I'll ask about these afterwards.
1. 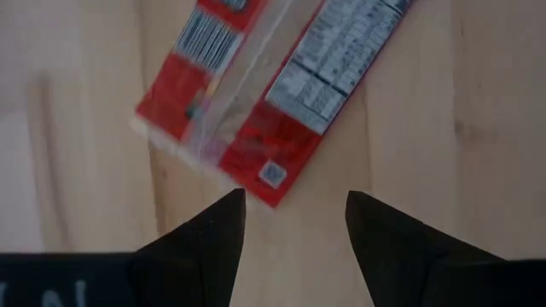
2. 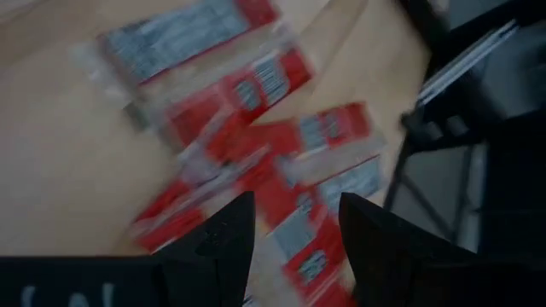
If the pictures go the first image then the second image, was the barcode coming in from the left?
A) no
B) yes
B
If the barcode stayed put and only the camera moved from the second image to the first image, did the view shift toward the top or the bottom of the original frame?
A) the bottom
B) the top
A
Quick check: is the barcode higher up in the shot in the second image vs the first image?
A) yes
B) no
B
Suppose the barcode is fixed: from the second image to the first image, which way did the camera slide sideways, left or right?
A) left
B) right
B
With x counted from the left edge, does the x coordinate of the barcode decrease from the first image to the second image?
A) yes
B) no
B
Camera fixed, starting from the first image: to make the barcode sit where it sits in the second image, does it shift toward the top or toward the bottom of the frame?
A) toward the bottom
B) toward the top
A
